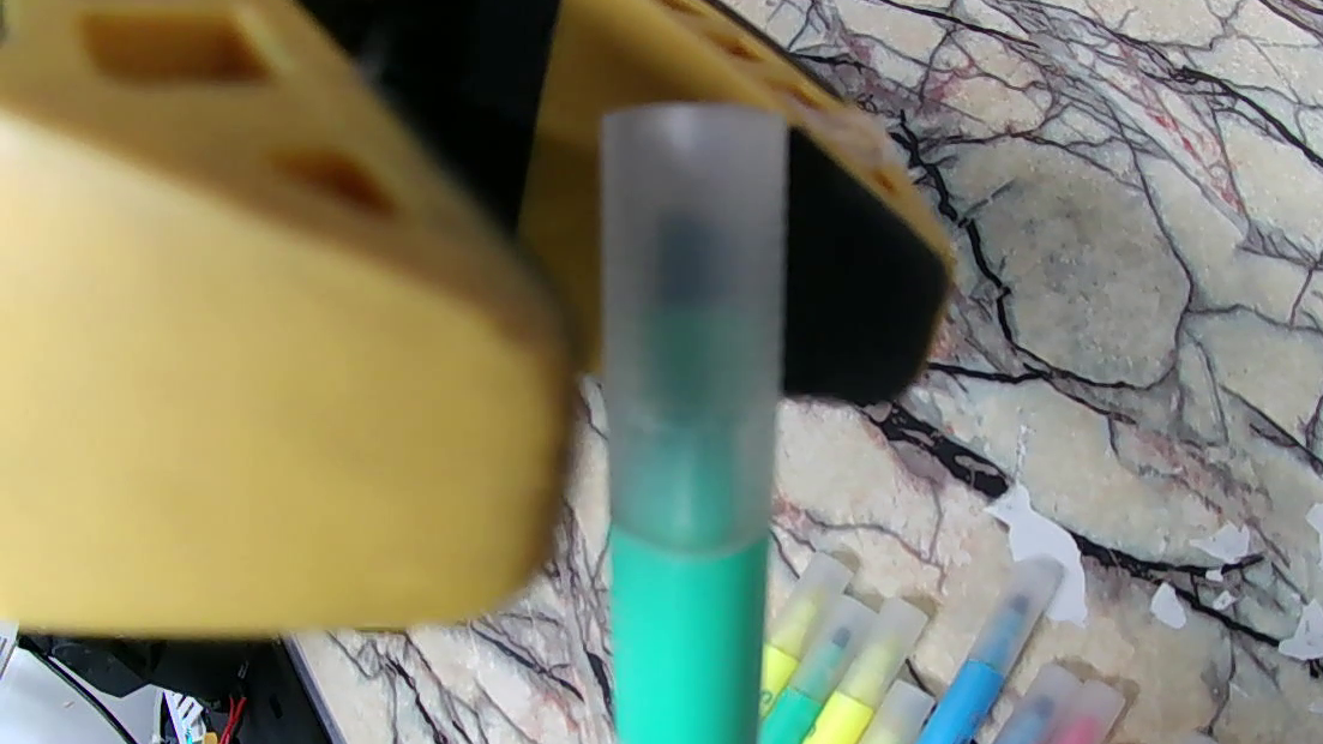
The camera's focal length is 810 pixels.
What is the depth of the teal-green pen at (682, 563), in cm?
6.7
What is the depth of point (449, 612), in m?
0.04
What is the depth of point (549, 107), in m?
0.09
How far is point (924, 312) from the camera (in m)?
0.07
